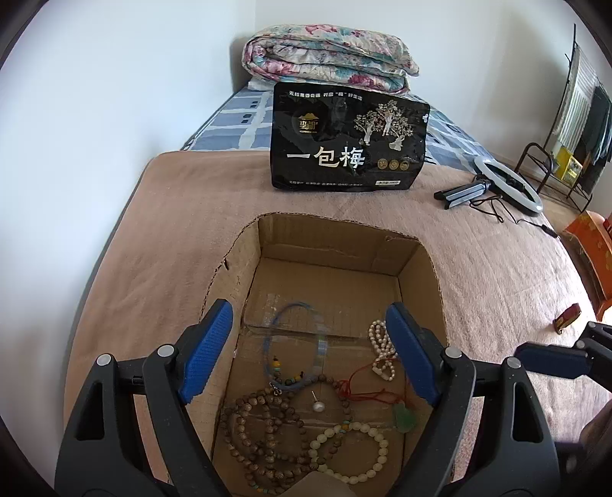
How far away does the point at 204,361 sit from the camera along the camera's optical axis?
0.249 ft

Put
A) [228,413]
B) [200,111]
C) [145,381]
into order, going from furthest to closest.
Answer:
[200,111] → [228,413] → [145,381]

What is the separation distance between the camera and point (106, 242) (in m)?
0.243

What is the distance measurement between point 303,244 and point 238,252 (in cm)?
6.9

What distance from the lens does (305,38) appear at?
24.76 inches

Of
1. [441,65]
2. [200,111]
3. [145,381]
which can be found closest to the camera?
[145,381]

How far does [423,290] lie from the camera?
18.9 centimetres

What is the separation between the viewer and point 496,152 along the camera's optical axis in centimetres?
143.7

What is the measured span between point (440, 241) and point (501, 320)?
0.473 ft

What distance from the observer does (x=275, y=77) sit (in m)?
0.752

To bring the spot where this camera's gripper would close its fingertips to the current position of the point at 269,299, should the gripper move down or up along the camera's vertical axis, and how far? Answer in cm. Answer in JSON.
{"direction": "down", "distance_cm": 2.0}

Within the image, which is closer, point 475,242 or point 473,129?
point 475,242

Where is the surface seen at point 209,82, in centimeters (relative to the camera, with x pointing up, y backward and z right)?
(47.8, -54.9, -29.3)

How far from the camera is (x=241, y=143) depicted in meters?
0.461

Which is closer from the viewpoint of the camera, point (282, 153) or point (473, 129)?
point (282, 153)

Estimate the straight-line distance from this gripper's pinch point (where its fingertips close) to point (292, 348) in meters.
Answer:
0.080

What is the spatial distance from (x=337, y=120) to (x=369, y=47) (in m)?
0.728

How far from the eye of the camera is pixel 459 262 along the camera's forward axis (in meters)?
0.270

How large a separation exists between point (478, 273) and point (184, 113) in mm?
662

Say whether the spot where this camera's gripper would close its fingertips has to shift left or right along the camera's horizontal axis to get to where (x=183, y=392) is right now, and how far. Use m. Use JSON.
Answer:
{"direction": "left", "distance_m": 0.039}

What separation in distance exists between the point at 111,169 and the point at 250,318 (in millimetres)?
293

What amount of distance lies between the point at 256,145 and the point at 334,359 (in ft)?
1.406

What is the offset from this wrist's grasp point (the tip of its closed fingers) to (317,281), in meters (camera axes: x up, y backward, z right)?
(-0.006, -0.102, 0.010)

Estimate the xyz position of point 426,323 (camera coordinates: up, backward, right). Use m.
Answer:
(-0.069, -0.171, 0.100)

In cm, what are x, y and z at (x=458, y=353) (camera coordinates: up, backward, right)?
(-4.2, -6.7, 5.6)

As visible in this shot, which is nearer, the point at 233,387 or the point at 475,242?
the point at 233,387

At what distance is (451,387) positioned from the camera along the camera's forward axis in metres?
0.052
